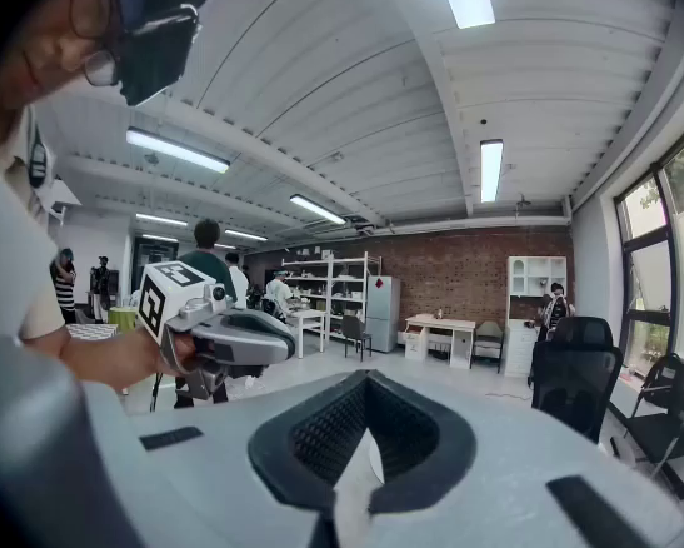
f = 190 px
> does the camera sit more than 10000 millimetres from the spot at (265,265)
nope
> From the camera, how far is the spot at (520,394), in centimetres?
around 148.4 centimetres
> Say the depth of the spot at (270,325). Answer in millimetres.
around 210 millimetres
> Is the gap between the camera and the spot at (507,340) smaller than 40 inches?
nope
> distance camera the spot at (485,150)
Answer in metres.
around 1.206 metres
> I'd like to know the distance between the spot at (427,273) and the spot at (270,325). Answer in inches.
around 155.9 inches
